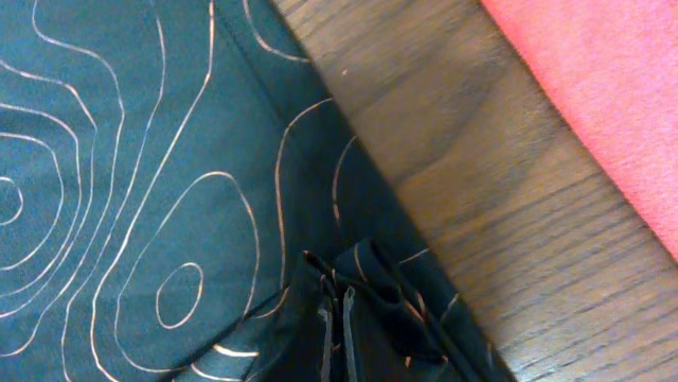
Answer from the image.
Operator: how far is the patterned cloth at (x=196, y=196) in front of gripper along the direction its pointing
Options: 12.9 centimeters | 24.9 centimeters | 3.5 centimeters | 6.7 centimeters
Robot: 3.5 centimeters
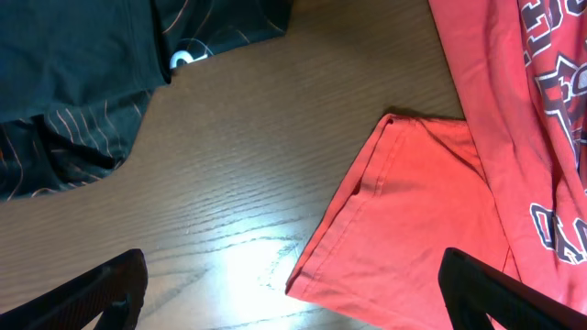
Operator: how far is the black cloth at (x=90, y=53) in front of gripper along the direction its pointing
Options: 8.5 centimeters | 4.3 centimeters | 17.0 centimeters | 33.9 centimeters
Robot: 17.0 centimeters
